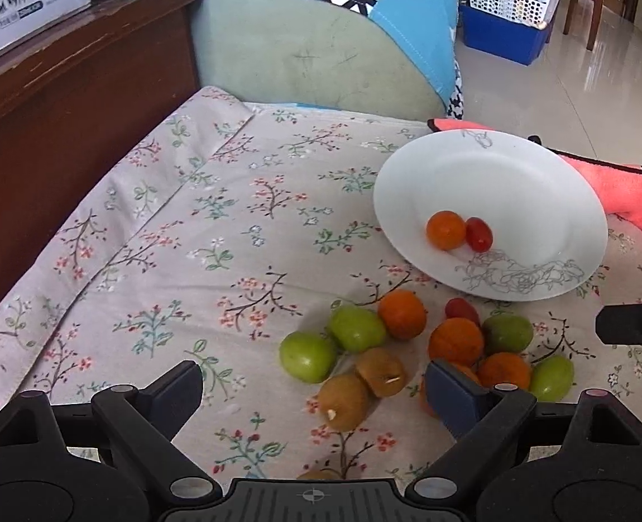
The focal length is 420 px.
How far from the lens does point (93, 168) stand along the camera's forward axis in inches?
13.24

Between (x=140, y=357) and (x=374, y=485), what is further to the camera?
(x=140, y=357)

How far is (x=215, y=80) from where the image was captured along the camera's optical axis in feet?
1.66

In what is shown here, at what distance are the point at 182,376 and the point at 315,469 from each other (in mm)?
123

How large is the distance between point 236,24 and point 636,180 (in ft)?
1.57

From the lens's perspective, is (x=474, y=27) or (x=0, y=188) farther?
(x=474, y=27)

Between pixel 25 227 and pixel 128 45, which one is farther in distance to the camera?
pixel 128 45

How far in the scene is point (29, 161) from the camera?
0.26m

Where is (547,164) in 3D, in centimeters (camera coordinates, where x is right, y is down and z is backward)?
(22.2, -9.5, -35.8)

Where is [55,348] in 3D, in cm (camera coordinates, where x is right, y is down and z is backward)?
(-19.9, 6.5, -26.3)

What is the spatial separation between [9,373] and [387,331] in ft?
0.86

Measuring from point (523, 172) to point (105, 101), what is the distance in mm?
403

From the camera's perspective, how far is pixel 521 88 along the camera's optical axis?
1363mm

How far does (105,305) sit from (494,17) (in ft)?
6.09

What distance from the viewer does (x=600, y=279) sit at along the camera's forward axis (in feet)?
0.96

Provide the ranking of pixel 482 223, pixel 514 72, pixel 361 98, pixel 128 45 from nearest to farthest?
pixel 482 223 → pixel 128 45 → pixel 361 98 → pixel 514 72

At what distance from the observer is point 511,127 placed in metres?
1.14

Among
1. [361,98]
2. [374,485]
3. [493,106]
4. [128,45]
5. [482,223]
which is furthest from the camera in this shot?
[493,106]

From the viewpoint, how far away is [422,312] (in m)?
0.25

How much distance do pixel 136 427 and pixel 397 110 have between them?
475mm

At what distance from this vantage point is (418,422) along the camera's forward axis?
0.22m

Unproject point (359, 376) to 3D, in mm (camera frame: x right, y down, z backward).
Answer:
(22, 64, -227)

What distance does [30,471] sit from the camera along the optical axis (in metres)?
0.05
